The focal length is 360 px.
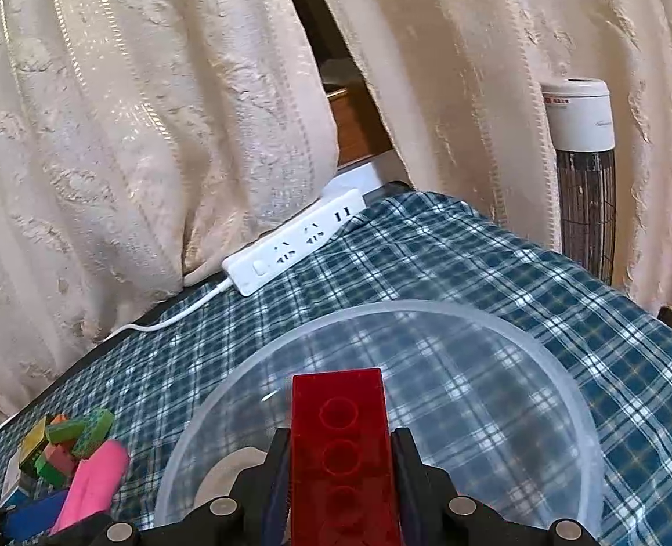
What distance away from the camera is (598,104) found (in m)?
0.346

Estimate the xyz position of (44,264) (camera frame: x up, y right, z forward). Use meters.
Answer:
(0.041, -0.437, 0.410)

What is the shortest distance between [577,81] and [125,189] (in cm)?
59.2

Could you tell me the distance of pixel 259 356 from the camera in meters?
0.234

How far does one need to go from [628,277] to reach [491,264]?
64.7 centimetres

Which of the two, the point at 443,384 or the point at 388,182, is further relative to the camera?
the point at 388,182

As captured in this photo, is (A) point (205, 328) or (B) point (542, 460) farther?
(A) point (205, 328)

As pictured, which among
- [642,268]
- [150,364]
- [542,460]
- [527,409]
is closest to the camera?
[542,460]

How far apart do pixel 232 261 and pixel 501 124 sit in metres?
0.365

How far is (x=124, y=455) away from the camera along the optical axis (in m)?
0.149

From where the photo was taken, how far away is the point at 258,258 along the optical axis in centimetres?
39.8

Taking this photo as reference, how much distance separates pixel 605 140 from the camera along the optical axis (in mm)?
369

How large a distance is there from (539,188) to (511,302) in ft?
0.872

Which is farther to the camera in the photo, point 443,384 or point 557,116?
point 557,116

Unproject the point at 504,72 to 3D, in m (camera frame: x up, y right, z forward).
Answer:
(0.247, 0.189, 0.340)

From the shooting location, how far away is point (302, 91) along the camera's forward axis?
1.157ft

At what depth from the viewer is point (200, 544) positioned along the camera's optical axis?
5.5 centimetres

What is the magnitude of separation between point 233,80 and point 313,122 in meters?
0.101

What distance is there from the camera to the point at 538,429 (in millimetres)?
145

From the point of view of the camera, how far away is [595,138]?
370mm

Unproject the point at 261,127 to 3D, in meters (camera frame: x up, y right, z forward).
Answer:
(0.147, -0.073, 0.330)

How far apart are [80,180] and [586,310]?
49.1cm

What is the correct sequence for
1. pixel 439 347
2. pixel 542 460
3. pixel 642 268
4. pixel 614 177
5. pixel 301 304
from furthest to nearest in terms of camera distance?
pixel 642 268 → pixel 614 177 → pixel 301 304 → pixel 439 347 → pixel 542 460
